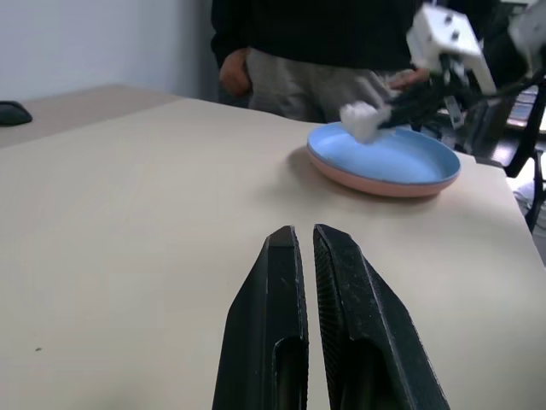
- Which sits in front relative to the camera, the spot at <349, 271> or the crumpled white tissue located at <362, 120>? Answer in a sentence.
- Weighing the spot at <349, 271> against the crumpled white tissue located at <362, 120> for camera distance, the nearer is the spot at <349, 271>.
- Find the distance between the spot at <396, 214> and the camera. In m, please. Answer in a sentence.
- In camera coordinates, the spot at <396, 214> has a depth of 0.341 m.
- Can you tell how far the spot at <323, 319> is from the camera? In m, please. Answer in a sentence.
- The camera is separated from the spot at <323, 319> by 0.076 m.
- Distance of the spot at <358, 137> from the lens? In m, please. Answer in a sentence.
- The z-distance from the camera to the spot at <358, 137> is 0.368 m.
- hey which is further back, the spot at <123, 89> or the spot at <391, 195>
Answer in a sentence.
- Comparing the spot at <391, 195> and the spot at <123, 89>, the more distant object is the spot at <123, 89>.
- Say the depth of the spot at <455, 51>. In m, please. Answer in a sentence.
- The spot at <455, 51> has a depth from the camera of 0.263 m.
